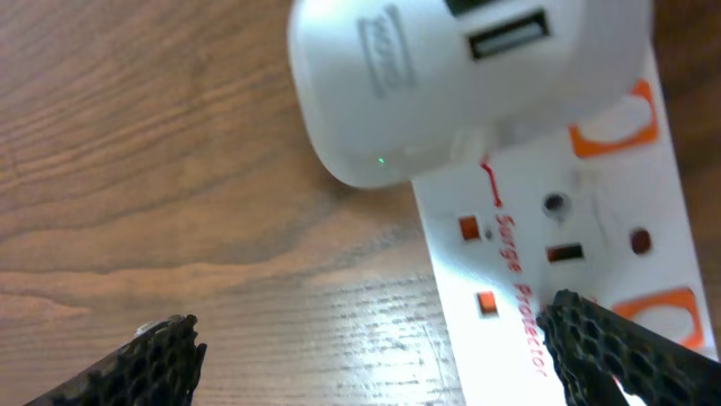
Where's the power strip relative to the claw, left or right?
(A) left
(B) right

(B)

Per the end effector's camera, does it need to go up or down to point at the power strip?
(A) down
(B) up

(B)

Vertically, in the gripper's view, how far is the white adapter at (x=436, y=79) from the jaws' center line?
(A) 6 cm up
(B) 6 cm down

(A)

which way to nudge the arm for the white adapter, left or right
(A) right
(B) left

(A)

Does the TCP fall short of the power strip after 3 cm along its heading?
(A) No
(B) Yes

(A)

